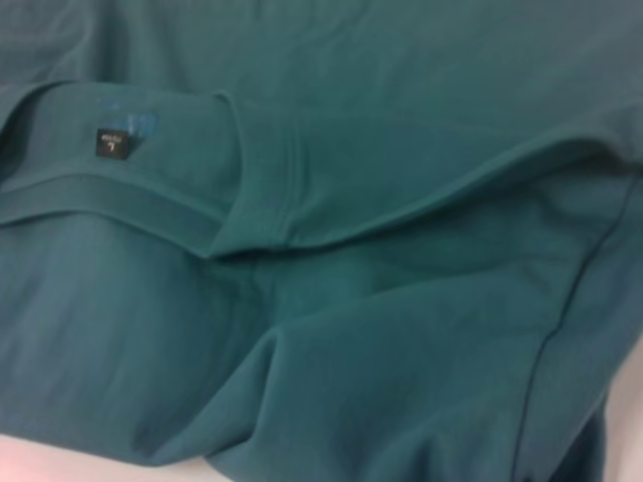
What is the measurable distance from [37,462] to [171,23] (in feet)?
0.864

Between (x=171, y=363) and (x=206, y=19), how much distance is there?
0.224 m

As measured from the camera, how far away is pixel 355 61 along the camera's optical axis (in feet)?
1.067

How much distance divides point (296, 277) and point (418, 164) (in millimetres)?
75

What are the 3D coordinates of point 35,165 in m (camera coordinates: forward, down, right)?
(0.329, -0.042, -0.156)

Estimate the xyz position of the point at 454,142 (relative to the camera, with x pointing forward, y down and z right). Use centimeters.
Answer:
(27.6, -4.6, 5.7)

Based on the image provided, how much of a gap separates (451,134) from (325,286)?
9.2 cm

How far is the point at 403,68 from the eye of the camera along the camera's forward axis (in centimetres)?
31.5

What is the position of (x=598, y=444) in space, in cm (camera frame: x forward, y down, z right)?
(19.9, 6.5, 8.8)

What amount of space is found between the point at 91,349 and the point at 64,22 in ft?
0.837

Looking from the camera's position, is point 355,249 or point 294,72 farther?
point 294,72

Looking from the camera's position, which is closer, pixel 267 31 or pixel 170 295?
pixel 170 295

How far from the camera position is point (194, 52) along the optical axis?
35.9 cm

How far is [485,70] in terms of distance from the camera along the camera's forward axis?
0.302 m

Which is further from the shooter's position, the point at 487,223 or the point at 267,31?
the point at 267,31

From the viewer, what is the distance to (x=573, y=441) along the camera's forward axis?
7.87 inches

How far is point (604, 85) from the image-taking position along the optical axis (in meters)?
0.281

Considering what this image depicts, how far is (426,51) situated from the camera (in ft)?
1.044

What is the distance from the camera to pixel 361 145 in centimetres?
28.5

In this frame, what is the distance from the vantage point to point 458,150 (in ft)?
0.894

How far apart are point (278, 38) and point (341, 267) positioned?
6.32 inches
